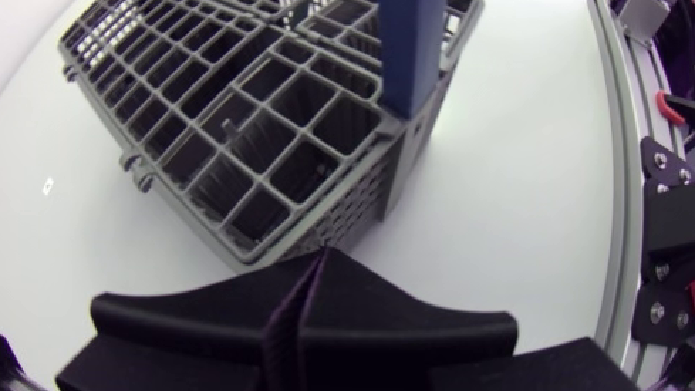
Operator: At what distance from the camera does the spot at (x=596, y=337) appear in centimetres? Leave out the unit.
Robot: 16.6
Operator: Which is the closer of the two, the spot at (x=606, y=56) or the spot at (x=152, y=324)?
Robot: spot at (x=152, y=324)
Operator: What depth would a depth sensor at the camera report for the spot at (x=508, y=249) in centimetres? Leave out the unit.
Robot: 19.7
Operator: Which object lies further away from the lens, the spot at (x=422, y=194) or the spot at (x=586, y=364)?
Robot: spot at (x=422, y=194)
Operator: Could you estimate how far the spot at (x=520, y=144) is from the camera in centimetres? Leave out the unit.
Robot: 22.4
